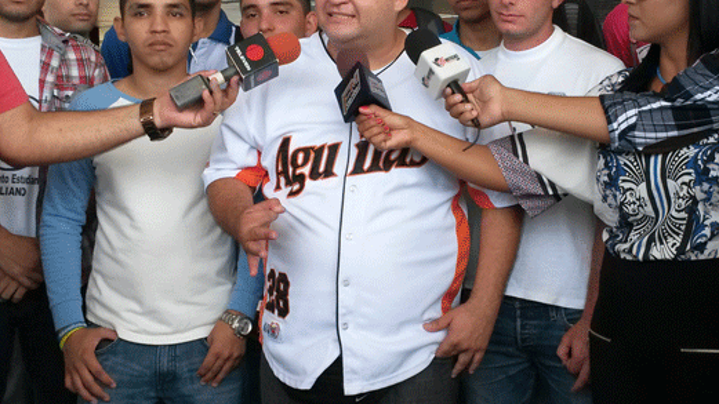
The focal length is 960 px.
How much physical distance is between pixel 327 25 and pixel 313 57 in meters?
0.10

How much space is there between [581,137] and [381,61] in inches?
20.0

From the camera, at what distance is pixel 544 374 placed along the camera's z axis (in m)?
2.48

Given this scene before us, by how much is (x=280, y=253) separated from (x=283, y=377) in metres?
0.28

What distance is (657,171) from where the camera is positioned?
81.5 inches

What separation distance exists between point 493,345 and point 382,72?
0.77 metres

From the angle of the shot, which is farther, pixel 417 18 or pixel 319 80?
pixel 417 18

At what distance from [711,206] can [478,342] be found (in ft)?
1.99

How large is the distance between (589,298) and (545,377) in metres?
0.25

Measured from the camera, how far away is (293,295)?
7.11 ft

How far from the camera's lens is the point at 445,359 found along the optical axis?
2.18 metres

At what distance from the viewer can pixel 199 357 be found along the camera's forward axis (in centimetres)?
254

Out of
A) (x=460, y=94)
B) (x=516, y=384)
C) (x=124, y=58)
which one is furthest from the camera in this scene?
(x=124, y=58)

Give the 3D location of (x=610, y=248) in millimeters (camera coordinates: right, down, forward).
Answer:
(580, 109, 2185)

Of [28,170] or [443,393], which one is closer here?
[443,393]

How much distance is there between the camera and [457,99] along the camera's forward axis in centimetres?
200

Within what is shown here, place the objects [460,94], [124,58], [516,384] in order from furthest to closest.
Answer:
[124,58] → [516,384] → [460,94]

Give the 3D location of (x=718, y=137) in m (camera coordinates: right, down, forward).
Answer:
(0.77, -0.14, 2.02)

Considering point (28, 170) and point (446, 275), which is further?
point (28, 170)

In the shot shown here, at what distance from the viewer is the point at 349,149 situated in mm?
2168

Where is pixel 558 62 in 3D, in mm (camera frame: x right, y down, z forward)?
(523, -367, 2492)

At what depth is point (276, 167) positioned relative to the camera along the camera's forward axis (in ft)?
7.30

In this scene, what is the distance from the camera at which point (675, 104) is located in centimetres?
201
